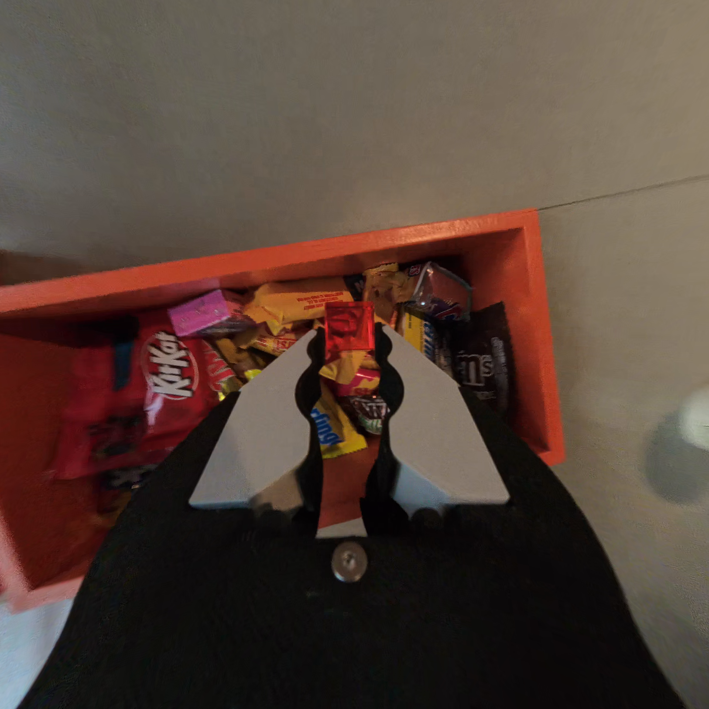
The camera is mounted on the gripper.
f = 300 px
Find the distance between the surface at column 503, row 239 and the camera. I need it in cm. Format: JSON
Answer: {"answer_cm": 14.9}
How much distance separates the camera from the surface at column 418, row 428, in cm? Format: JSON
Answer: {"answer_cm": 8.0}
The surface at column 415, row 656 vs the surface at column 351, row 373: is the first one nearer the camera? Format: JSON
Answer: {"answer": true}
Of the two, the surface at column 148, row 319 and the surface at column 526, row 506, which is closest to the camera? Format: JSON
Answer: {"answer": "surface at column 526, row 506"}
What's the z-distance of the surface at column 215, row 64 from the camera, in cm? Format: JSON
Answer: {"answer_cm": 19.9}
